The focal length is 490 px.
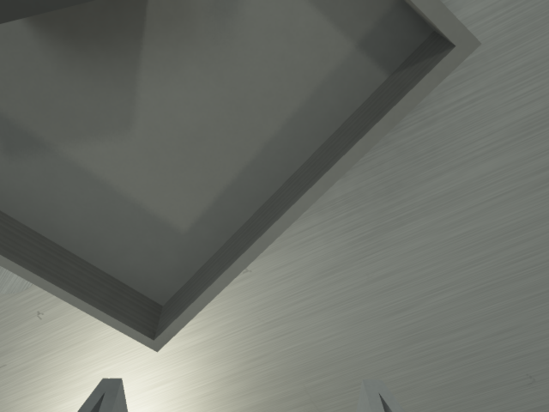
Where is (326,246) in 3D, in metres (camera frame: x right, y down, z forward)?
(0.015, 0.012, 0.138)

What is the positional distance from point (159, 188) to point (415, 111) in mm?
66

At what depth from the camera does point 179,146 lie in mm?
118

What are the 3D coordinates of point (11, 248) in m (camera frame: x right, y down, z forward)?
(-0.067, 0.011, 0.121)

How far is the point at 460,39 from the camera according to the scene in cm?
9.3

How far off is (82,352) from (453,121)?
134 millimetres

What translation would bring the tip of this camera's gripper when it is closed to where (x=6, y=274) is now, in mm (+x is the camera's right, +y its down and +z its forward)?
(-72, -23, 28)

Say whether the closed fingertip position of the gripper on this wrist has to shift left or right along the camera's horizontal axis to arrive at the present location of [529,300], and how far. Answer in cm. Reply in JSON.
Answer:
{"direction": "right", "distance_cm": 8.3}

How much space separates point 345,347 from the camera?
159mm

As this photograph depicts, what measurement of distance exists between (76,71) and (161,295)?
2.67 inches

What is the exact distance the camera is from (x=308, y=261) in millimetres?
141

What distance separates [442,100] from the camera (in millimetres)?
117

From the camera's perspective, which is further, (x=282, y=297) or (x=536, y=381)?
(x=536, y=381)

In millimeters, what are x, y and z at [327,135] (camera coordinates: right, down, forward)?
(13, -17, 117)

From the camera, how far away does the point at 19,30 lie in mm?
103

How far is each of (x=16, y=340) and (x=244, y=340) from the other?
0.075 meters

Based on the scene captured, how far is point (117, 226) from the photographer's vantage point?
0.130 meters

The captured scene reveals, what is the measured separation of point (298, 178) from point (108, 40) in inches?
2.09

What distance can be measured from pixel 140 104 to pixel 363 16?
53 mm

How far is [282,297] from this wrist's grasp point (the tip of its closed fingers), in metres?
0.041

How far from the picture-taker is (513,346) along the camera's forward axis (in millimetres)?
160

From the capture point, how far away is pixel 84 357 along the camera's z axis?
161mm
